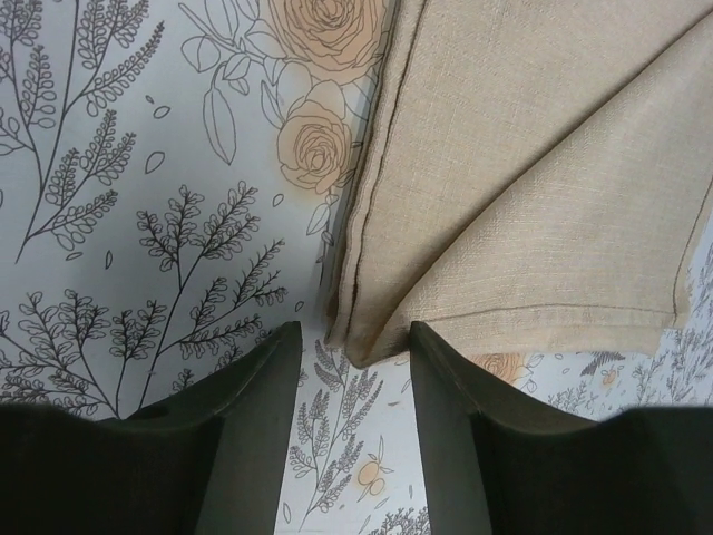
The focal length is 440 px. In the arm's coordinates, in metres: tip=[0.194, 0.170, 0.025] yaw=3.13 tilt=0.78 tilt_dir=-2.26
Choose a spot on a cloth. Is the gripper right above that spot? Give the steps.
Cloth: at (528, 208)
Where the gripper would land: (341, 320)
Error right in the image ≈ 0.087 m
Error up in the image ≈ 0.034 m
Image right, in the arm's axes = (cos(yaw), sin(yaw)) = (cos(3.13), sin(3.13)) = (-1.000, 0.012)
Image up, in the arm's axes = (-sin(yaw), cos(yaw)) = (-0.012, -1.000)
Move = error right * image right + error up * image up = 0.087 * (-1.000, 0.012) + 0.034 * (-0.012, -1.000) = (-0.087, -0.033) m
Target = tip + move = (0.194, 0.170) + (-0.087, -0.033) = (0.107, 0.137) m
Length of the move = sqrt((-0.087)^2 + (-0.033)^2) = 0.093 m
Lined up (within 0.02 m)? 0.093 >= 0.02, so no
